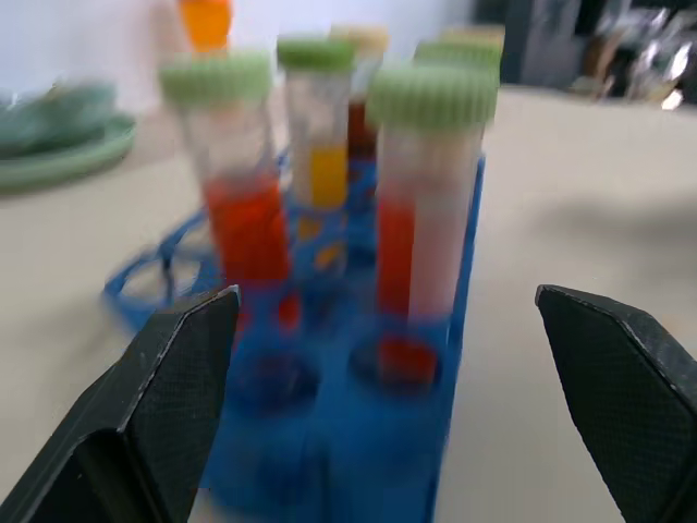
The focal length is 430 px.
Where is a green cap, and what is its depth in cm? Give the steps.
Location: (429, 97)
Endpoints: (369, 92), (496, 101)
Size in pixels = √((496 - 369)² + (101 - 92)²) = 127 px
True size ≈ 3.0 cm
Depth = focal length × true size / size in pixels = 430 × 3.0 / 127 = 10.2 cm
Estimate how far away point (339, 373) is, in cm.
12.0
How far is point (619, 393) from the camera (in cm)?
7.2
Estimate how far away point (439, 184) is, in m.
0.109
